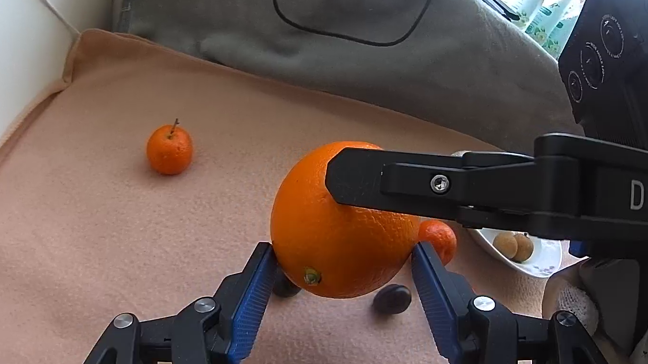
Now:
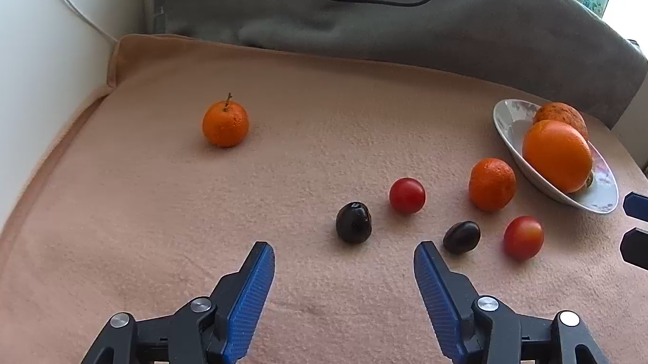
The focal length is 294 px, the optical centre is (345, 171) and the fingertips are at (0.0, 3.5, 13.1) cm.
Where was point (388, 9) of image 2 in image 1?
[355, 45]
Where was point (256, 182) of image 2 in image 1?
[193, 219]
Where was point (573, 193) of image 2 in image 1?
[514, 254]
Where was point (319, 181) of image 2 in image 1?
[256, 226]
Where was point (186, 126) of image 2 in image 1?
[132, 144]
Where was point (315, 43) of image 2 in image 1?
[275, 67]
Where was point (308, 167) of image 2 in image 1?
[246, 208]
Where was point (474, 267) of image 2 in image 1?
[401, 328]
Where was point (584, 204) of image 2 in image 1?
[524, 266]
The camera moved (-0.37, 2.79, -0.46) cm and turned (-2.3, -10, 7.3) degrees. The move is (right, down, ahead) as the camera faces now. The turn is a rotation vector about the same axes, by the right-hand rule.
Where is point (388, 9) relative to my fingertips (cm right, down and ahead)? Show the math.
Same point in image 1: (355, 45)
Lens distortion: too large to triangulate
Depth ≈ 28.5 cm
Right of the camera ≈ 4.7 cm
Down from the camera ≈ -17.8 cm
From the fingertips = (right, down, depth) − fingertips = (4.7, -17.8, 28.5) − (0.0, 3.5, 13.1) = (4.7, -21.3, 15.4) cm
Would the fingertips close on that exact spot? no
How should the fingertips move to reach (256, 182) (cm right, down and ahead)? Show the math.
Same point in image 1: (193, 219)
Lens distortion: too large to triangulate
Depth ≈ 19.5 cm
Right of the camera = (x − centre x) × depth ÷ focal length = (256 − 345) × 19.5 ÷ 294 = -5.9 cm
Down from the camera = (y − centre y) × depth ÷ focal length = (182 − 171) × 19.5 ÷ 294 = 0.7 cm
From the fingertips = (right, down, depth) − fingertips = (-5.9, 0.7, 19.5) − (0.0, 3.5, 13.1) = (-5.9, -2.8, 6.4) cm
Would the fingertips close on that exact spot? no
